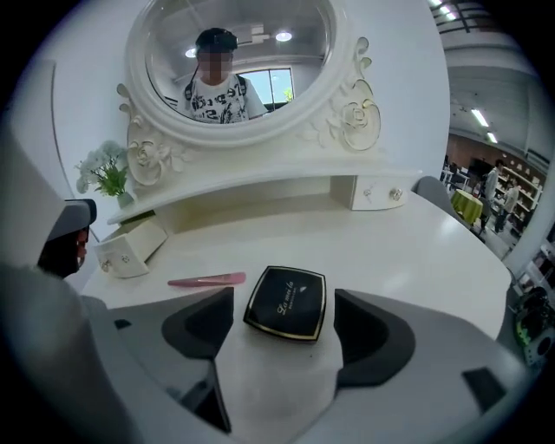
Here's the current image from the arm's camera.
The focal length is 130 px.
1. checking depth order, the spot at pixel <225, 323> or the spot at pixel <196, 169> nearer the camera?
The spot at pixel <225, 323>.
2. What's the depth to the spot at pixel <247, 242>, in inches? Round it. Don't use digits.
Eight inches.
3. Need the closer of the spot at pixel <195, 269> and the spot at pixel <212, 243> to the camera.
The spot at pixel <195, 269>.
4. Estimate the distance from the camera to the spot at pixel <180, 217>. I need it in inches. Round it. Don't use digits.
Eleven inches.
